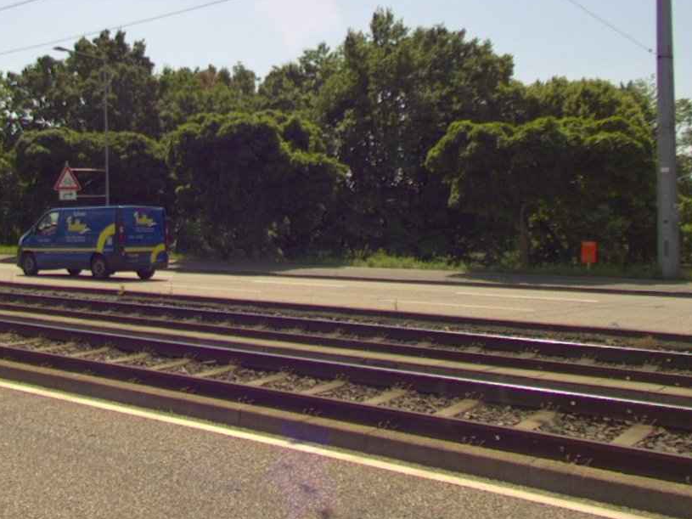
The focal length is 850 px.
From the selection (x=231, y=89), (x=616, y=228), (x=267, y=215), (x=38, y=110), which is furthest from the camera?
(x=231, y=89)

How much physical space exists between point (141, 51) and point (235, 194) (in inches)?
880

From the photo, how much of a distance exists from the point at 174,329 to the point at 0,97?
131 ft

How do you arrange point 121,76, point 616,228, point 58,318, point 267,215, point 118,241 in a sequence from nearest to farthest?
point 58,318 < point 118,241 < point 267,215 < point 616,228 < point 121,76

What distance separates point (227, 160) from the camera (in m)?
29.9

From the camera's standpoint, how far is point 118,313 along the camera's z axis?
47.0 ft

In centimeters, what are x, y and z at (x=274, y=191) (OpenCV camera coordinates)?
(-264, -240, 3091)

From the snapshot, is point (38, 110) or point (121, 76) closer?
point (121, 76)

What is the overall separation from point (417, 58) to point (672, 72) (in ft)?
73.3

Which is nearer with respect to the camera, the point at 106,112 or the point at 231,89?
the point at 106,112

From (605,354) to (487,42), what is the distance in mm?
41102

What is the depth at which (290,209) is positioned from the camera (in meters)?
31.5

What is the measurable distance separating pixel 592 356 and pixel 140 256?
13.1 metres

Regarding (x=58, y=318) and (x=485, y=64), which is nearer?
(x=58, y=318)

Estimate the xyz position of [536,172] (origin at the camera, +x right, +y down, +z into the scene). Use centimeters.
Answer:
(536, -247, 2566)

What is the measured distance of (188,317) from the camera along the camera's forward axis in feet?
44.4

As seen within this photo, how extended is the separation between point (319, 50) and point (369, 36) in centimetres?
400

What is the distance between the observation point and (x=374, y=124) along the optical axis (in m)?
46.5

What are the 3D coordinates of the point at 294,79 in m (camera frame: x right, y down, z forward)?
(-3.11, -10.41, 50.19)

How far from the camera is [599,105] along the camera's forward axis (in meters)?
43.0

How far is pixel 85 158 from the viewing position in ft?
117

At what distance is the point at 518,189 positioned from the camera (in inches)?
1006

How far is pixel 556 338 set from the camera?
36.8 ft
